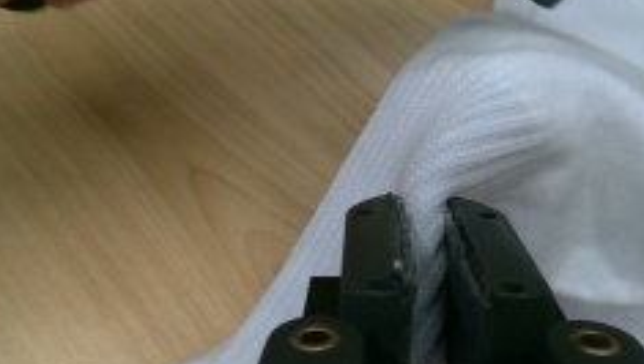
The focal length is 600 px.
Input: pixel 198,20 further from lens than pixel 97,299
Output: Yes
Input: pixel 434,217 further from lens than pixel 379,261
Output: Yes
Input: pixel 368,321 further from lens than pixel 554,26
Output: No
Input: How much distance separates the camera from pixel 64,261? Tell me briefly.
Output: Maybe 179 millimetres.
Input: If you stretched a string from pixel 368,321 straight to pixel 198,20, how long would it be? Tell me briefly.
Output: 179 millimetres
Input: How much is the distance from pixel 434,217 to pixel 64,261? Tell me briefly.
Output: Estimated: 122 millimetres.
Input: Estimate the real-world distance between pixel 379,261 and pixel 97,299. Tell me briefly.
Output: Somewhere around 114 millimetres.
